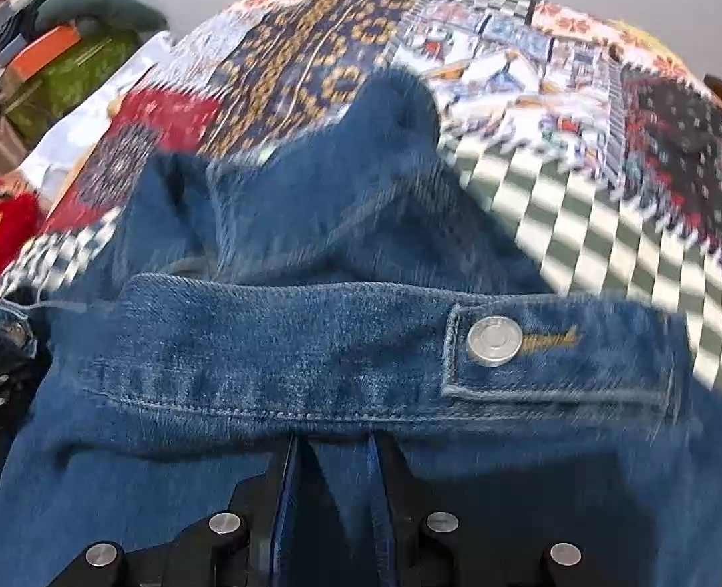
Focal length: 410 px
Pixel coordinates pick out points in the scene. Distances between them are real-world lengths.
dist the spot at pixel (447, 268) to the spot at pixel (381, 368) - 4.5 centimetres
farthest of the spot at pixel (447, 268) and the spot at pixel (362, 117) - the spot at pixel (362, 117)
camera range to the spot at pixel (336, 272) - 14.2 centimetres
